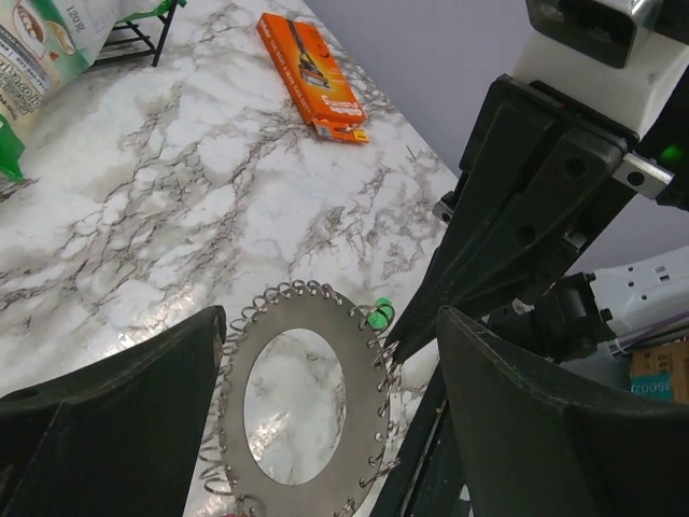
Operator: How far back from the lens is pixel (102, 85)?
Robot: 0.390 m
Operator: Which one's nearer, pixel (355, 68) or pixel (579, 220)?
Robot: pixel (579, 220)
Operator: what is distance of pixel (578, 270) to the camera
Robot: 0.783 m
